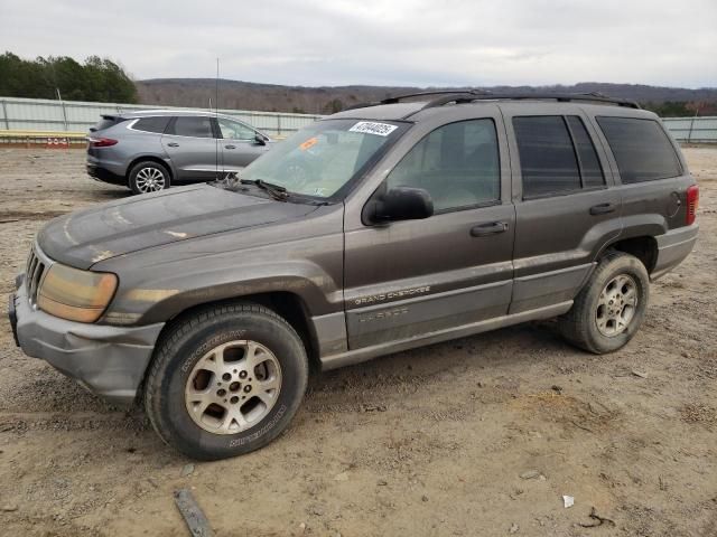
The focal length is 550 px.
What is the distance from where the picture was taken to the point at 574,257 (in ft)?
12.6

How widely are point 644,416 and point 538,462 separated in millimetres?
932

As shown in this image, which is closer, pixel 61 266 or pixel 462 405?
pixel 61 266

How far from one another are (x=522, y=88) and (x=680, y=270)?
3.68 m

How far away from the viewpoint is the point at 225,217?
9.67ft

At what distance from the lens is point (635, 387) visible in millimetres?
3727

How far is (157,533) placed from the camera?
7.79ft

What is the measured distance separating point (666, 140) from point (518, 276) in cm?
197

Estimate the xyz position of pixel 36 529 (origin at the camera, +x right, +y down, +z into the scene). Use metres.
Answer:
(-1.38, 1.12, 2.36)

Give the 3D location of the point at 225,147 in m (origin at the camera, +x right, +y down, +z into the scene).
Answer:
(-2.58, -2.36, 10.71)

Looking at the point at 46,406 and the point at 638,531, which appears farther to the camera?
the point at 46,406

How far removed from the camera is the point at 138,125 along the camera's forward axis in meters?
10.1

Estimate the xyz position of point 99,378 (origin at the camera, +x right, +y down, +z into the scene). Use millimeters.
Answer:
(-1211, 515, 2576)

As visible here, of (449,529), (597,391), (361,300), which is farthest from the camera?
(597,391)

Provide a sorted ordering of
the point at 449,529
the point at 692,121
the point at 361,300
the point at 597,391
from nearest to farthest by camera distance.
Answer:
1. the point at 449,529
2. the point at 361,300
3. the point at 597,391
4. the point at 692,121

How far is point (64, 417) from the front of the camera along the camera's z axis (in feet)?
10.5

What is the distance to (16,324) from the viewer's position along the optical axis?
284 centimetres

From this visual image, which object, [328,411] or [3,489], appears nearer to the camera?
[3,489]

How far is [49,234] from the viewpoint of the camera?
309 cm

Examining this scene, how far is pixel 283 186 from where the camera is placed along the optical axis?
343cm

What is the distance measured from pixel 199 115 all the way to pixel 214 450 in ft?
29.5

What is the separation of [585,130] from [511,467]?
96.5 inches

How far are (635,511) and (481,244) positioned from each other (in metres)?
1.62
